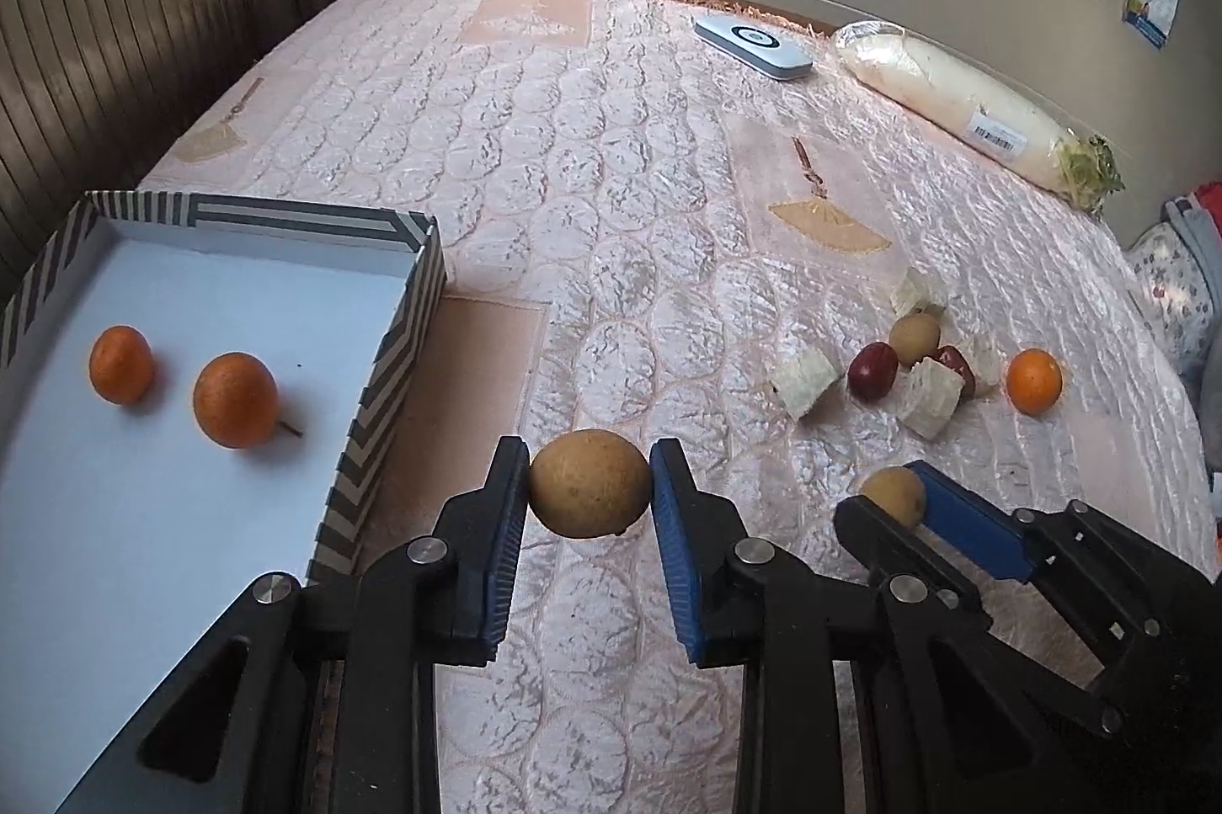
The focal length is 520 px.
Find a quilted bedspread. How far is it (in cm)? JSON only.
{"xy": [593, 162], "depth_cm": 26.1}
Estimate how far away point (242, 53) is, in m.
0.427
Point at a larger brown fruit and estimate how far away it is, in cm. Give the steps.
Position in the image: (588, 486)
Opposite edges: (589, 428), (589, 539)
Apparent span = 539 - 428 = 111 px
Physical span ~ 2.5 cm
Distance = focal length * physical span / apparent span = 520 * 2.5 / 111 = 11.7 cm
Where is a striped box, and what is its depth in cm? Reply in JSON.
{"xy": [392, 363], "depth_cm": 15.1}
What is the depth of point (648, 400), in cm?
18.6
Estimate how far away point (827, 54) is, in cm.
40.9
